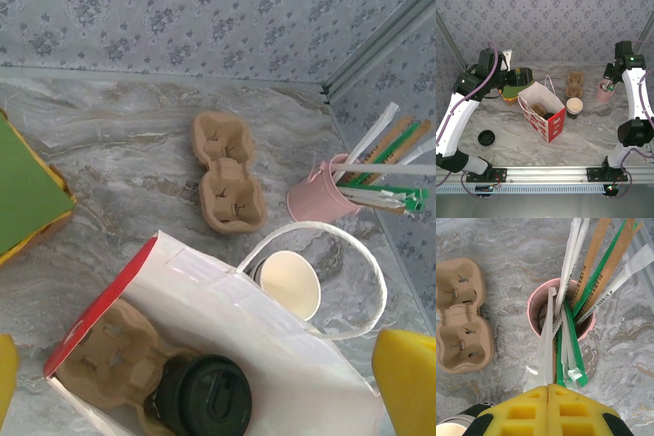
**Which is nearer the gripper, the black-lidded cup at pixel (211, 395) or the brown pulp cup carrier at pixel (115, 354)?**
The hand is nearer to either the brown pulp cup carrier at pixel (115, 354) or the black-lidded cup at pixel (211, 395), and that one is the black-lidded cup.

